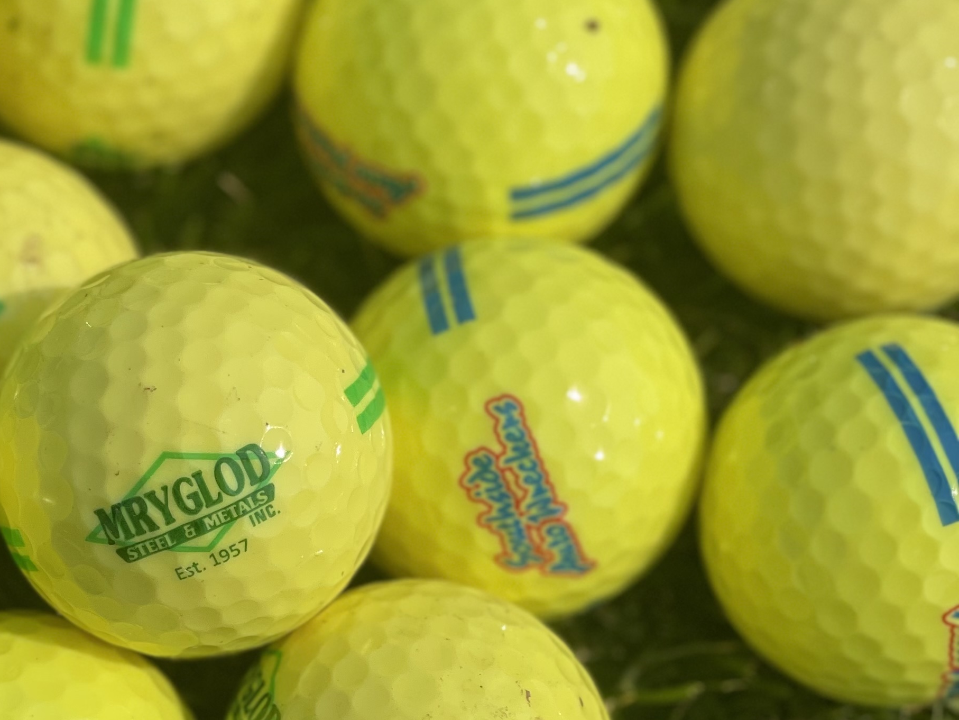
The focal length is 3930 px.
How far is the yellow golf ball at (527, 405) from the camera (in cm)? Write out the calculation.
Endpoints: (536, 242), (536, 615)
Real span ≈ 4.1 cm
Apparent span = 615 - 242 = 373 px
Depth = focal length × real span / apparent span = 3930 × 4.1 / 373 = 43.2 cm
